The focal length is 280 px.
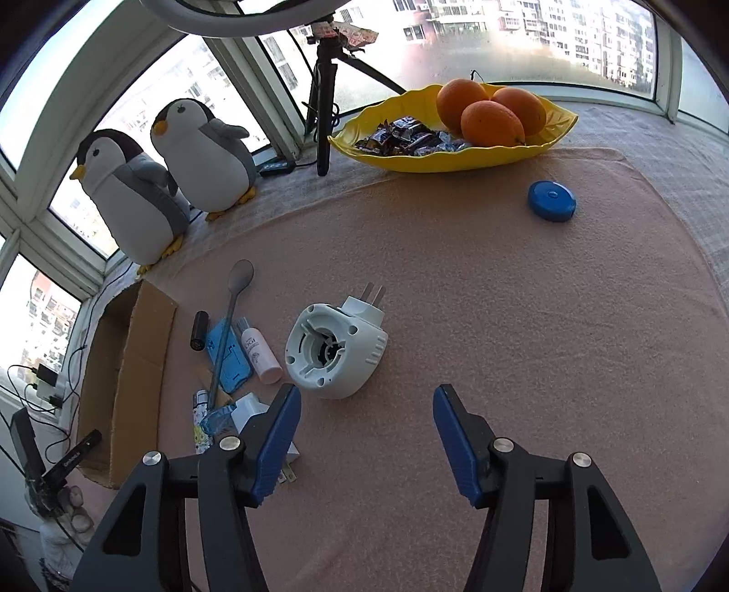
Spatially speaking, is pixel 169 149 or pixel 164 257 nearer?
pixel 169 149

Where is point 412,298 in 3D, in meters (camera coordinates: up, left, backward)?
(0.015, -0.036, -0.218)

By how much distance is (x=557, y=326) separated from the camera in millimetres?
170

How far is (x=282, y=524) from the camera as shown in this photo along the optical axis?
0.164 meters

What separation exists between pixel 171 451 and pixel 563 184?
1.665 ft

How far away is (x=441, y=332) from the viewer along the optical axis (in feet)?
0.651

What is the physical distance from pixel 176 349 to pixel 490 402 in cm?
33.5

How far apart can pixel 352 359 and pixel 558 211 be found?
22.1cm

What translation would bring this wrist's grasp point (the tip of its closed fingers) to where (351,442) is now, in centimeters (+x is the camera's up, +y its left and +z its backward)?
(-5.0, 1.1, -5.2)

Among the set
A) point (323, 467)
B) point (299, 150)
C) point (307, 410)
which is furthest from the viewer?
point (299, 150)

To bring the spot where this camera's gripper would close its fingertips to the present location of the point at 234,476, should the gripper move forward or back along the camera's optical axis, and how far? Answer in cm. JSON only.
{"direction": "back", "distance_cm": 6.4}

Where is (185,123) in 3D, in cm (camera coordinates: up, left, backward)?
(26.6, 24.8, -25.8)

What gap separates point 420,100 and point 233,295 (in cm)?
36.1

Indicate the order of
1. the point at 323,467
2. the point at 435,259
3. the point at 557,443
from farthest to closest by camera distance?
the point at 435,259 → the point at 323,467 → the point at 557,443

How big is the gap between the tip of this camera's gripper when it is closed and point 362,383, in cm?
5.2

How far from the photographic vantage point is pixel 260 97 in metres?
0.295

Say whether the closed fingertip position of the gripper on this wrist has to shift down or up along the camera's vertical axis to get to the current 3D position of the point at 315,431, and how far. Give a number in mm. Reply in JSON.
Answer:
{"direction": "down", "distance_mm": 48}

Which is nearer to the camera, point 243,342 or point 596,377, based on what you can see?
point 596,377

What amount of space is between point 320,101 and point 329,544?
1.471ft

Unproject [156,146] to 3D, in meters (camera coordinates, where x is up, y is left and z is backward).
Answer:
(0.255, 0.313, -0.274)

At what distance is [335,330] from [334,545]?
0.153 meters

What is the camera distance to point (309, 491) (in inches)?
6.78

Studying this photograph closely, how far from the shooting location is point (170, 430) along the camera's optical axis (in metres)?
0.235

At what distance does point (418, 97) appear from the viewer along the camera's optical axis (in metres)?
0.307

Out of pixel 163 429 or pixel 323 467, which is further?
pixel 163 429

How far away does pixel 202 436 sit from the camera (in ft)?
0.684

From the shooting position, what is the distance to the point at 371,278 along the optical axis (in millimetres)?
239
